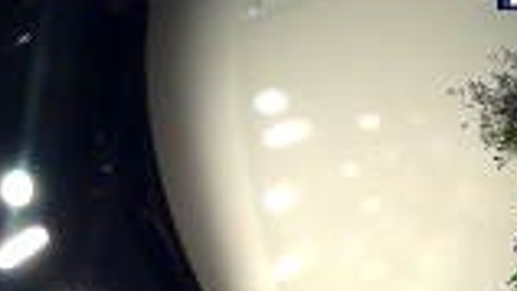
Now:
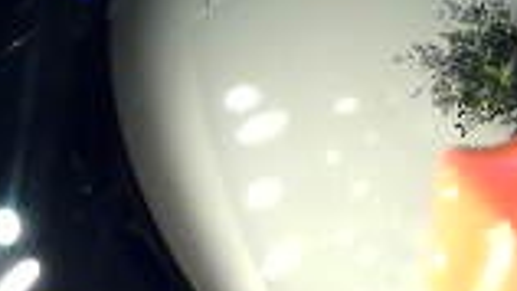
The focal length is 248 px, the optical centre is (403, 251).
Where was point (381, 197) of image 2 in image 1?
[409, 215]
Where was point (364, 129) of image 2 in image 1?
[403, 149]
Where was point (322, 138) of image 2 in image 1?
[359, 153]
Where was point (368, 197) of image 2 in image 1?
[396, 214]
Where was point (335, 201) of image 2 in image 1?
[363, 213]
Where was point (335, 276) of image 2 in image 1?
[351, 286]
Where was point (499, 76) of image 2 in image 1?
out of view
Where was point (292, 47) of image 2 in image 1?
[342, 62]
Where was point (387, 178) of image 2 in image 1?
[418, 198]
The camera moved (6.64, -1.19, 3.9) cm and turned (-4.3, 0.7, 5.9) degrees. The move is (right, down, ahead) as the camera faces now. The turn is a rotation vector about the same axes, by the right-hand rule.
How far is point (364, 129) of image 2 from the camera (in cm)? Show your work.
In image 1: (403, 149)
Lens distortion: too large to triangulate
Depth ≈ 66.2 cm
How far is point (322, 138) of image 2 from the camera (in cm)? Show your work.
In image 1: (359, 153)
Lens distortion: too large to triangulate
Depth ≈ 72.9 cm
